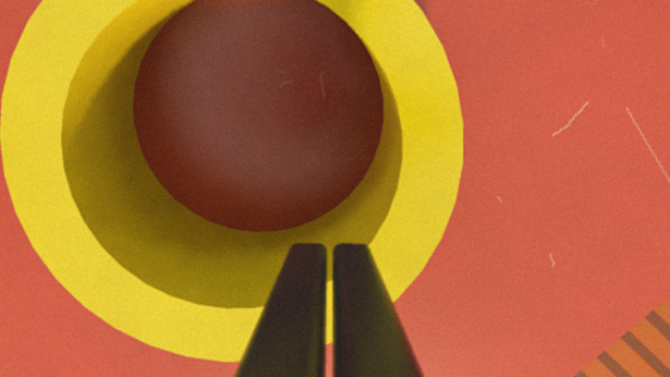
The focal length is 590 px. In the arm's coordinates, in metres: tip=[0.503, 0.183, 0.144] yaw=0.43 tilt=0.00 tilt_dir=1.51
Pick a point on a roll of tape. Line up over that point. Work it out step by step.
Roll of tape: pixel (106, 172)
Spot straight below the gripper: (330, 173)
Gap right in the image ≈ -0.058 m
Gap up in the image ≈ 0.008 m
Image right, in the arm's axes = (cos(yaw), sin(yaw)) = (cos(0.43), sin(0.43)) = (0.909, 0.417)
Image up, in the arm's axes = (-sin(yaw), cos(yaw)) = (-0.417, 0.909)
Move = gap right × image right + gap up × image up = -0.058 × (0.909, 0.417) + 0.008 × (-0.417, 0.909) = (-0.056, -0.017) m
New position = tip + move = (0.503, 0.183) + (-0.056, -0.017) = (0.447, 0.166) m
Distance to move = √((-0.056)² + (-0.017)²) = 0.059 m
Lined up already (within 0.02 m)? 0.059 ≥ 0.02, so no
